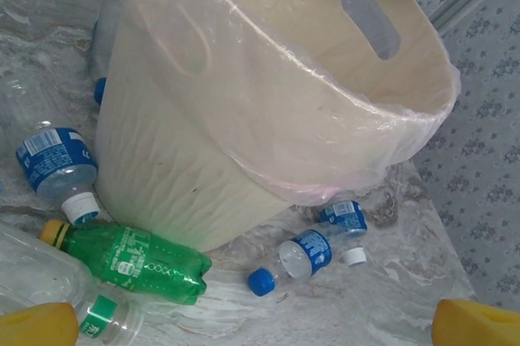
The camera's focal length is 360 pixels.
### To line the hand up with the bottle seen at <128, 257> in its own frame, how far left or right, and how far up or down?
11.4 centimetres to the left, then 12.7 centimetres down.

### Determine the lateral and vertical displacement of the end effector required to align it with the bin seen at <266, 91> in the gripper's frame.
0.7 centimetres to the right, then 3.7 centimetres up.

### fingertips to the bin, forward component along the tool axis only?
11.9 centimetres.

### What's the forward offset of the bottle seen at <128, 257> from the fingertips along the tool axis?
19.7 centimetres.

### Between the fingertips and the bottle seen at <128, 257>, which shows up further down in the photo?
The fingertips.

